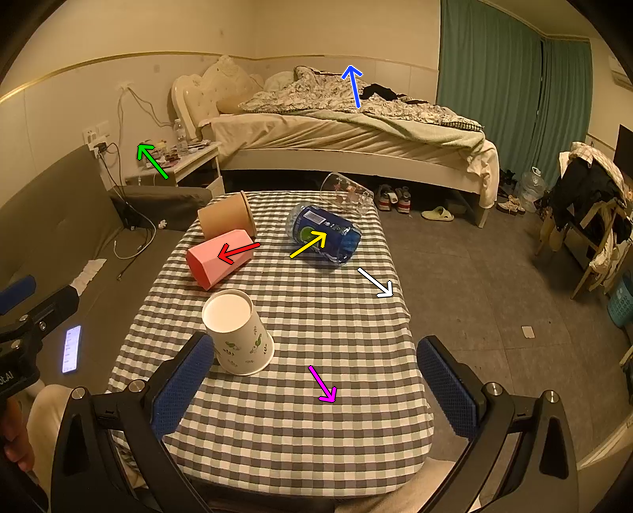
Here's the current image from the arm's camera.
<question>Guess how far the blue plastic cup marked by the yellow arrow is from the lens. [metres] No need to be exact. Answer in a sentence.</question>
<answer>The blue plastic cup marked by the yellow arrow sits 0.36 m from the camera.</answer>
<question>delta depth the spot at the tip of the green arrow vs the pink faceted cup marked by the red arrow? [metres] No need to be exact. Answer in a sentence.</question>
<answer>The range offset of the spot at the tip of the green arrow beyond the pink faceted cup marked by the red arrow is 0.62 m.</answer>
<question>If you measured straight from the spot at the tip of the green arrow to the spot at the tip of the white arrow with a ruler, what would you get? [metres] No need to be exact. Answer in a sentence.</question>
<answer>Going straight from the spot at the tip of the green arrow to the spot at the tip of the white arrow covers 1.40 m.</answer>
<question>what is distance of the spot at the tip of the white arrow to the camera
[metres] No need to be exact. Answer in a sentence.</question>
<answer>Seen from the camera, the spot at the tip of the white arrow lies at a depth of 0.34 m.</answer>
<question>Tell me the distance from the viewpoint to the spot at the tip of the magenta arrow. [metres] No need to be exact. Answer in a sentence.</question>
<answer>The camera's distance to the spot at the tip of the magenta arrow comes out to 0.23 m.</answer>
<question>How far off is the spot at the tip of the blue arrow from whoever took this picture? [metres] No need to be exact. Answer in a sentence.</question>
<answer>In camera coordinates, the spot at the tip of the blue arrow has a depth of 2.00 m.</answer>
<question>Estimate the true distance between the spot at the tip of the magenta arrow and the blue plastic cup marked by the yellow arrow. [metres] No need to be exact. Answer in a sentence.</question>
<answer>Measured in 3D, the distance from the spot at the tip of the magenta arrow to the blue plastic cup marked by the yellow arrow is 0.23 m.</answer>
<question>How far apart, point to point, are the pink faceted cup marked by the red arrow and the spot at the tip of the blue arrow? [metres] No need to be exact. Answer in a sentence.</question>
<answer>Measured point to point, the pink faceted cup marked by the red arrow and the spot at the tip of the blue arrow are 2.78 m apart.</answer>
